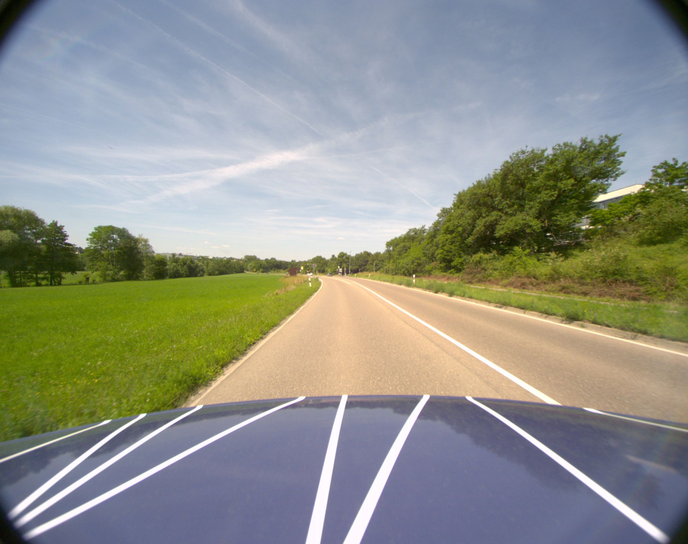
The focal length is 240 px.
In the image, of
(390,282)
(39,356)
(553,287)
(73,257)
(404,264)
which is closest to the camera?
(39,356)

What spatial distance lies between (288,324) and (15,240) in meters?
82.5

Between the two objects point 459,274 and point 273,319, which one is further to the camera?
point 459,274

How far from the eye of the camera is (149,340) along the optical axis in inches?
246

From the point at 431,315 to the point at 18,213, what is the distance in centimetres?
9097

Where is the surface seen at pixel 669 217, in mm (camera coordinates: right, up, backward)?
(17827, 3166, -13308)

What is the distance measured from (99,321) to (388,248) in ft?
224

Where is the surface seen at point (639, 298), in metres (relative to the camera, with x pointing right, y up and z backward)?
(11.12, -0.91, -9.15)

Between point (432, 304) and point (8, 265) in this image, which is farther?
point (8, 265)

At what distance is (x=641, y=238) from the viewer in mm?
15210

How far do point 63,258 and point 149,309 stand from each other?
85.2 meters

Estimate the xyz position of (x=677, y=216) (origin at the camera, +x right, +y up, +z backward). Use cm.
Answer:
(1768, 311, -1287)

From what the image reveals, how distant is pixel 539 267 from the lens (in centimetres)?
1846

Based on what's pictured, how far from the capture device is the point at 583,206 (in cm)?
2445

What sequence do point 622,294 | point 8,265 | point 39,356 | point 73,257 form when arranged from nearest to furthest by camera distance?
point 39,356, point 622,294, point 8,265, point 73,257

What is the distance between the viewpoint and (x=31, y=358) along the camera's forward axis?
17.7 feet

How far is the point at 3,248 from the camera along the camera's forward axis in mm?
52517

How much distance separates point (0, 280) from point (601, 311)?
331 ft

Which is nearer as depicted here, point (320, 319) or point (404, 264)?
point (320, 319)

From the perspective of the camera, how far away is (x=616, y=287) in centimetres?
1035

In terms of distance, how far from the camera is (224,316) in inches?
375

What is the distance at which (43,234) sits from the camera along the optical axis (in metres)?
60.3

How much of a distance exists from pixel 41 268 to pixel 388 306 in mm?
90282
